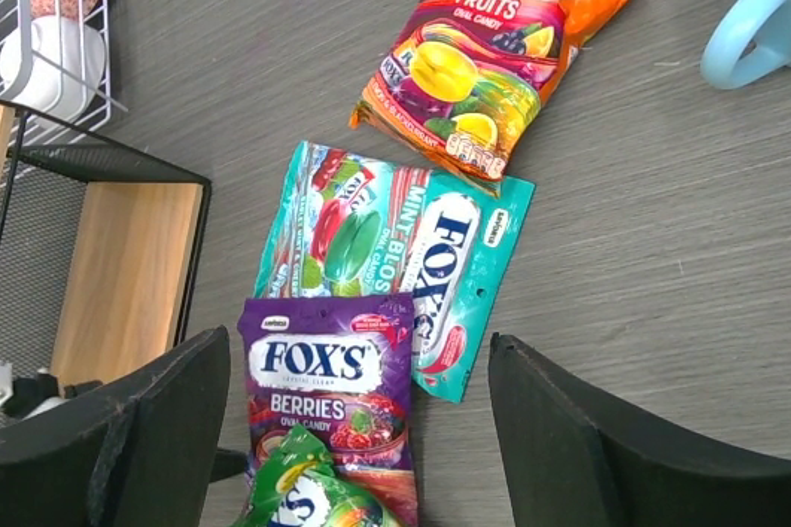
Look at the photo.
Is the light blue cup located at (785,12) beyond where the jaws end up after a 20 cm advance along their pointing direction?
nope

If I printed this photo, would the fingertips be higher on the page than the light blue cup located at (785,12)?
Nope.

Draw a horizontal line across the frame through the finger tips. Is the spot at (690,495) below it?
Yep.

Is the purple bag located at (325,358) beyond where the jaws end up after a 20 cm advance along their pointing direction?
nope

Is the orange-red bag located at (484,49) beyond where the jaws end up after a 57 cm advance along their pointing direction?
nope

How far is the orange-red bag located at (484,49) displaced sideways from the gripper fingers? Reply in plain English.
The side offset from the fingertips to the orange-red bag located at (484,49) works out to 69 mm to the right.

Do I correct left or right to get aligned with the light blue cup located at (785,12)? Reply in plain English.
The light blue cup located at (785,12) is positioned to the gripper's right.

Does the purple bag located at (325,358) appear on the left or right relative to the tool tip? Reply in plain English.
In this image, the purple bag located at (325,358) sits on the gripper's left.

